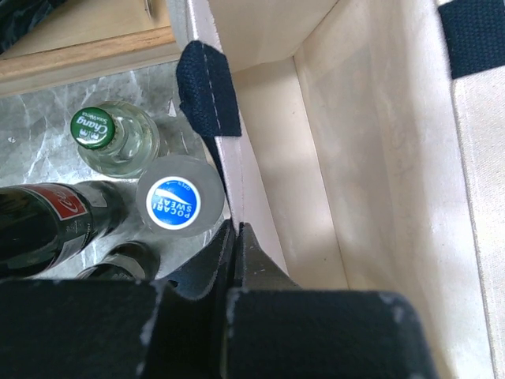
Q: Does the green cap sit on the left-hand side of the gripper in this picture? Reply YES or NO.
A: YES
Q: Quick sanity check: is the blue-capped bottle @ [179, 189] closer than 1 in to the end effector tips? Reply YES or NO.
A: NO
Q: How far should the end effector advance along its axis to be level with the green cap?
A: That'd be 2.9 in.
